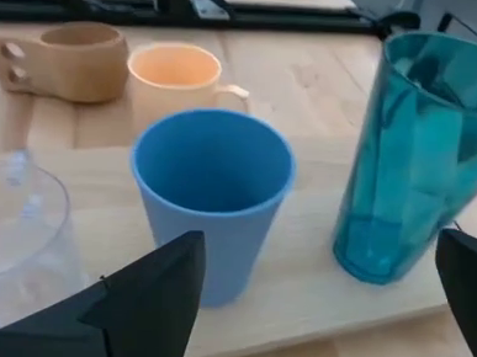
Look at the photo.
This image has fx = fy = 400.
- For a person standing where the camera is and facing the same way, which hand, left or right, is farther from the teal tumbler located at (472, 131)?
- left
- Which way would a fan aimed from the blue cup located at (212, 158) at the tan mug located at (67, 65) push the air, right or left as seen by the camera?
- left
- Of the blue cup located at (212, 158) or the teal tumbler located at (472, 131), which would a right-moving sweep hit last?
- the teal tumbler
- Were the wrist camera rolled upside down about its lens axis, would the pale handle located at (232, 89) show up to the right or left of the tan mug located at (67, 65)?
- left
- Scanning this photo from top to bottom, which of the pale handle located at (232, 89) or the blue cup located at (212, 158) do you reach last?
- the blue cup
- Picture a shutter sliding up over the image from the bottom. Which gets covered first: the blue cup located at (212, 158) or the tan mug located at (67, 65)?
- the blue cup
